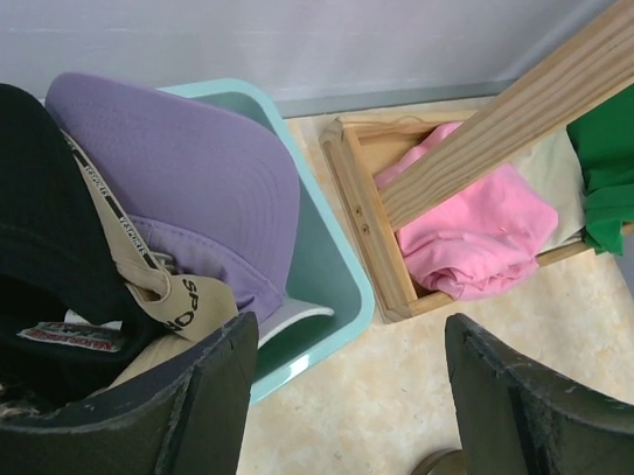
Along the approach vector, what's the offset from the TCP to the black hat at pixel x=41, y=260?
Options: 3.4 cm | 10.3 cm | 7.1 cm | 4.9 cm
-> 7.1 cm
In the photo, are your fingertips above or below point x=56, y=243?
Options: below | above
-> below
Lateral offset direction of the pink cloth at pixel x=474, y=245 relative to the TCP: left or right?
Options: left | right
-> right
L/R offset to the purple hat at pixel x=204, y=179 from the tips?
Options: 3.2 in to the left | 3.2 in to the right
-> 3.2 in to the left
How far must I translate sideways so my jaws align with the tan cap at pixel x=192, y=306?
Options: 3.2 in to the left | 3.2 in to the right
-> 3.2 in to the left
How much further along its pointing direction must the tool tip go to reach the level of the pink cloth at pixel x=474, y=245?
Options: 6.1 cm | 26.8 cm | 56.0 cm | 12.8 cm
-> 26.8 cm
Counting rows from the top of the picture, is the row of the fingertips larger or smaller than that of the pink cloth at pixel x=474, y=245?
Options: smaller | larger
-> larger
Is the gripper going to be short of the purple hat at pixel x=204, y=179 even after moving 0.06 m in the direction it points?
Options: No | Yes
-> Yes
